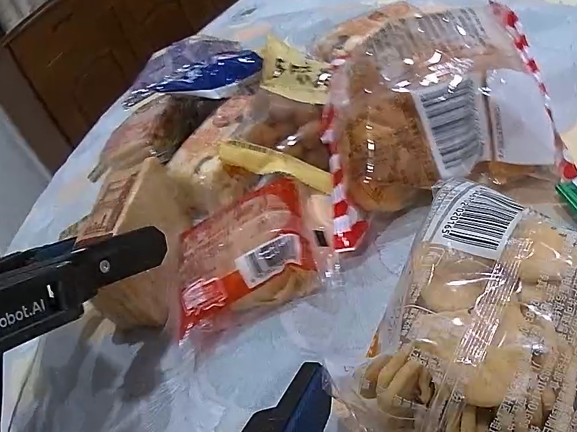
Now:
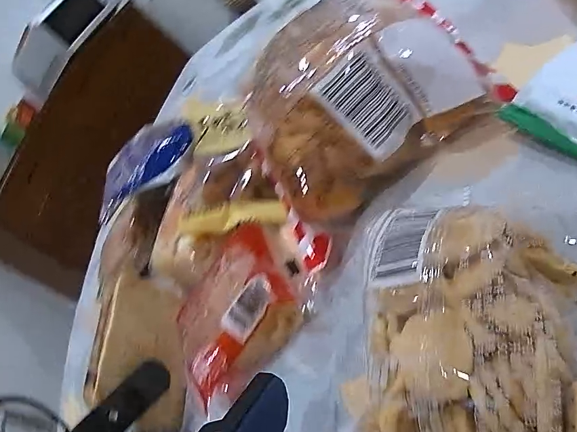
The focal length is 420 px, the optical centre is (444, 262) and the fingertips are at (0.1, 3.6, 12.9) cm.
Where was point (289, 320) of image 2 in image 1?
[297, 285]
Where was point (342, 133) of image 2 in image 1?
[423, 142]
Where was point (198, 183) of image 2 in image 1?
[251, 118]
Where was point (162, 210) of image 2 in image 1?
[193, 123]
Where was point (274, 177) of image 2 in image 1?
[333, 149]
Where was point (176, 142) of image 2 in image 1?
[239, 67]
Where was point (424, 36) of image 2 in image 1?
[524, 91]
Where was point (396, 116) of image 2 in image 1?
[472, 148]
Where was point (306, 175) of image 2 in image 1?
[375, 164]
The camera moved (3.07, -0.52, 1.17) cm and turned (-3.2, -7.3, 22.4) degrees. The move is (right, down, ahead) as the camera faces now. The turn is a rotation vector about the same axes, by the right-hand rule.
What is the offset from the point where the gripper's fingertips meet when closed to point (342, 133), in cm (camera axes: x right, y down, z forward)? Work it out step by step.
Match in image 1: (423, 142)
Lens distortion: small
Corrected for the turn = (423, 142) rotated by (3.2, 7.3, -22.4) degrees = (426, 124)
Shift in x = 426 - 342 = 84 px
Pixels from centre = 426 - 444 = -18 px
Depth = (focal length * move right - pixels from centre * move ahead) / shift = (420 * 3.07 - (-18) * 1.17) / 84 = (1289.4 - (-21.06)) / 84 = 1310.46 / 84 = 15.6 cm
Right of the camera ~ -4.0 cm
Down from the camera ~ -5.1 cm
Offset = (right, down, depth) - fingertips = (-4.0, -5.1, 15.6) - (0.1, 3.6, 12.9) = (-4.1, -8.7, 2.7) cm
Between the fingers? no
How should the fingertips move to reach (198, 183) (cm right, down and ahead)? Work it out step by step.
Match in image 1: (251, 118)
Lens distortion: too large to triangulate
Estimated depth ~ 18.4 cm
Right of the camera ~ -12.5 cm
Down from the camera ~ -4.0 cm
Offset = (right, down, depth) - fingertips = (-12.5, -4.0, 18.4) - (0.1, 3.6, 12.9) = (-12.6, -7.6, 5.5) cm
Between the fingers? no
